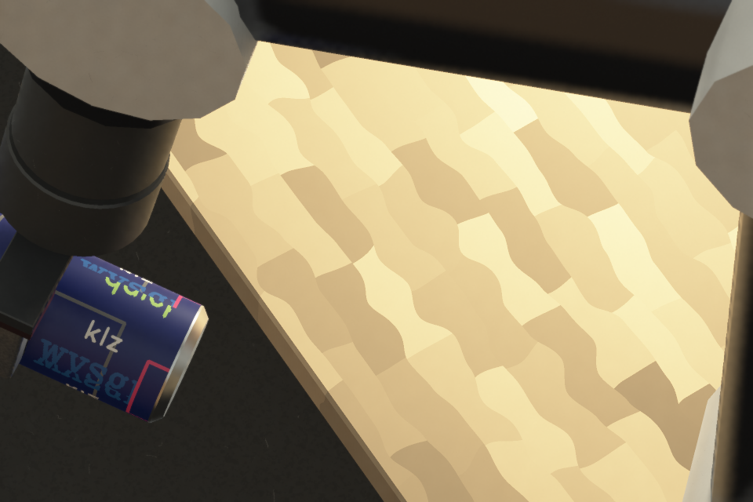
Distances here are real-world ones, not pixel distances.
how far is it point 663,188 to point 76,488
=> It comes to 86 centimetres.
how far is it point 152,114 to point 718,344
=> It comes to 47 centimetres.
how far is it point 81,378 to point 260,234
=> It comes to 28 centimetres.
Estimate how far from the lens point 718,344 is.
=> 120 centimetres or so.
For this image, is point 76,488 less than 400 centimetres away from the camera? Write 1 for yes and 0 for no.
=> 1
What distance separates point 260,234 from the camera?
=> 124 centimetres, roughly.
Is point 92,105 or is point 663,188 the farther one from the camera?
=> I think point 663,188.
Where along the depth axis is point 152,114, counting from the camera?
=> 81 centimetres or so.
